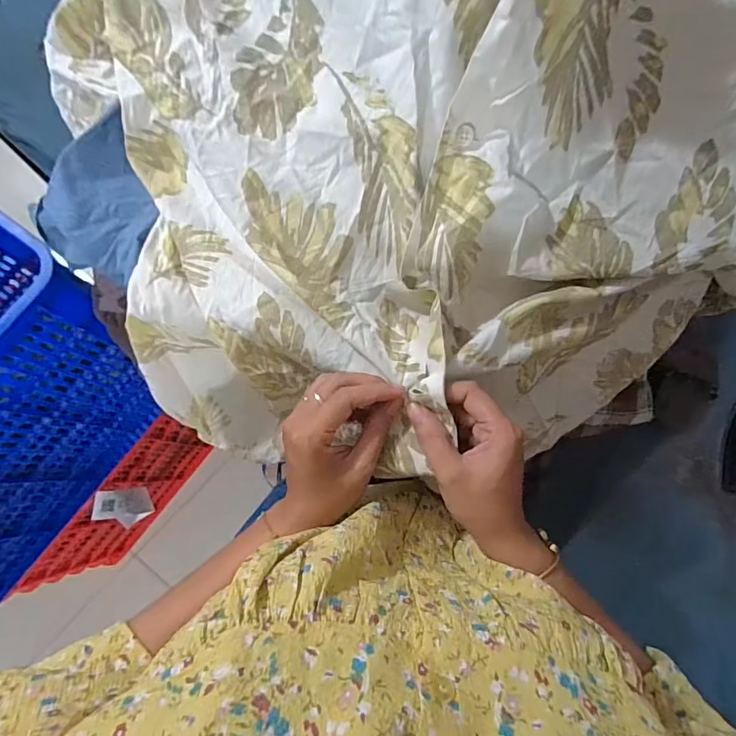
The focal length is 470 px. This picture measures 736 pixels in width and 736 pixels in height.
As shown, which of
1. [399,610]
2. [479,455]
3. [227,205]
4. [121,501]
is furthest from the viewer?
[121,501]

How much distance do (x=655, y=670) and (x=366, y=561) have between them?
22.7 cm

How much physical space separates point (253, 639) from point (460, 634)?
0.103m

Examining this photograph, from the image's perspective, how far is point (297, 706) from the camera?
0.188 metres

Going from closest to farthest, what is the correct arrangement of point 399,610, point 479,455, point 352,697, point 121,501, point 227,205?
1. point 352,697
2. point 399,610
3. point 479,455
4. point 227,205
5. point 121,501

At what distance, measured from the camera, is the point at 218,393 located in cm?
49.5

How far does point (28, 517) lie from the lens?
831mm

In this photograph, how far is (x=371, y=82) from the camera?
32.4 cm

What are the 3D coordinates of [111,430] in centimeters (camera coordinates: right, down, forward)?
(-45.7, 12.0, 88.5)

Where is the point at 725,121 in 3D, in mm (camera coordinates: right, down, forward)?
(229, -155, 302)

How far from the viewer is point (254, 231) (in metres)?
0.360

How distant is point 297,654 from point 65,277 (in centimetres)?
52.3

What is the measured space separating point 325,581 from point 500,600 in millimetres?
105

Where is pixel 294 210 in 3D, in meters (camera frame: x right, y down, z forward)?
(-0.050, -0.108, 0.355)

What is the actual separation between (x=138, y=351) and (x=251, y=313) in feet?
0.425

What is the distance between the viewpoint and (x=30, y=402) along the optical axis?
0.655 metres

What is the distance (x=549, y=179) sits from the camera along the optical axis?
32.2cm

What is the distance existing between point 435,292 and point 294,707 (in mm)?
265

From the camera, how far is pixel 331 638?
21.5cm

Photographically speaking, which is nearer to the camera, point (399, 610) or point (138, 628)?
point (399, 610)

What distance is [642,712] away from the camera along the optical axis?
20.3 centimetres

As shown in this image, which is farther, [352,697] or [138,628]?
[138,628]

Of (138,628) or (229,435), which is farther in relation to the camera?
(229,435)
